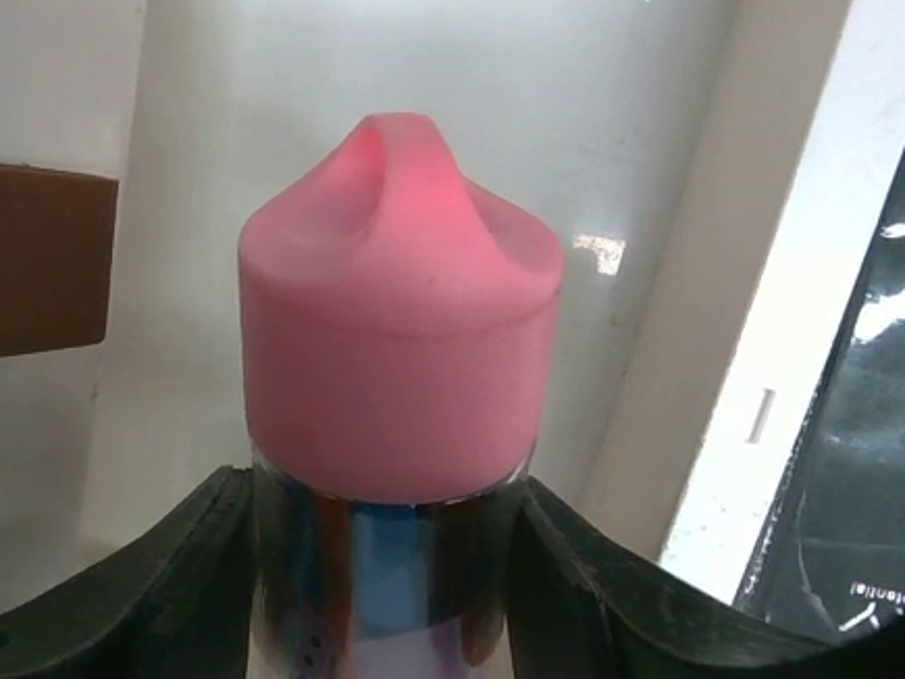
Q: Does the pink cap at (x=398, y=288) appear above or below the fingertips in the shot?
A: above
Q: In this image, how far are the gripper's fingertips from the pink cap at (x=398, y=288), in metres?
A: 0.063 metres
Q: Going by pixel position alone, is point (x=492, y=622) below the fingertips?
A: yes
